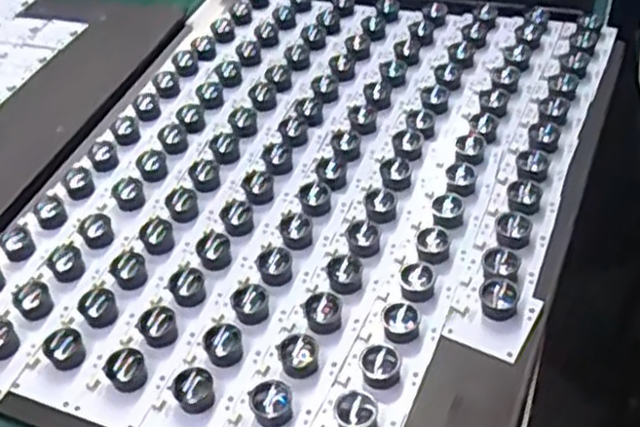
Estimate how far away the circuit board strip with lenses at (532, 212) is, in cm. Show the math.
Edges: (584, 19), (486, 355)
Real size ~ 25.0 cm
Size in the image = sqrt((584 - 486)**2 + (355 - 19)**2) = 350 px
Focal length ~ 780 px
Distance = focal length * real size / size in the image = 780 * 25.0 / 350 = 55.7 cm
